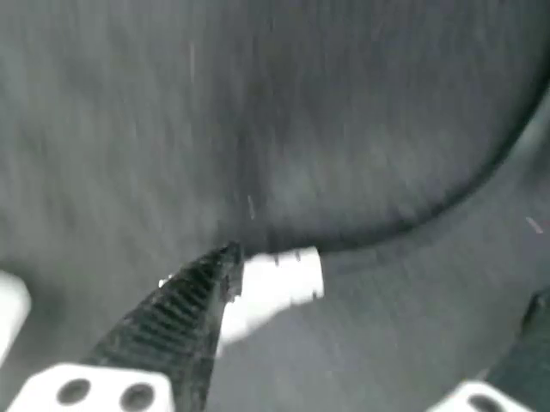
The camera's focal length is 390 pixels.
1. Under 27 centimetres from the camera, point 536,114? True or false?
True
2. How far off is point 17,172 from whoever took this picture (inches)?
4.6 inches from the camera.
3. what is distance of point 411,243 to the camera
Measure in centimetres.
It's about 13.4 centimetres away.
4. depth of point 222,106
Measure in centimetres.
Looks like 10.7 centimetres.
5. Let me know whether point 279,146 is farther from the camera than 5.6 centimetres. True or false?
True
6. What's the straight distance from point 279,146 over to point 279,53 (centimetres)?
It's about 2.6 centimetres.
